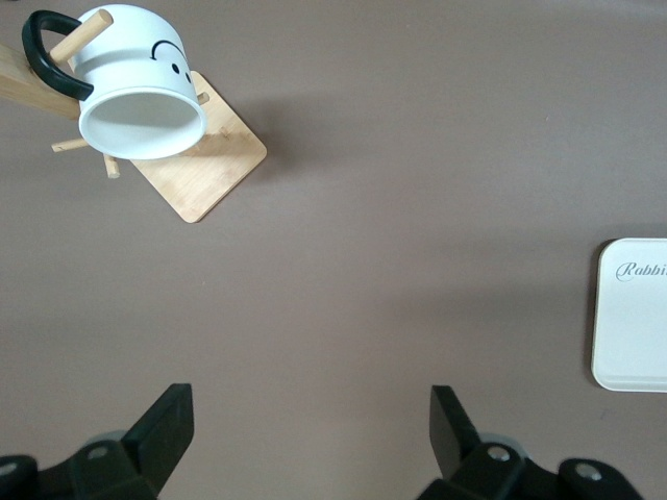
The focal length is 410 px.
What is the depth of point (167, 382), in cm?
62.6
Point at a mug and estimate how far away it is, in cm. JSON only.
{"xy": [142, 114], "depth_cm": 34.7}
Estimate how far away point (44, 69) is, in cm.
27.1
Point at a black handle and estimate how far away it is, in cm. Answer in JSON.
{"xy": [43, 20], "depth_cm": 28.7}
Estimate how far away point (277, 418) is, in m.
0.622
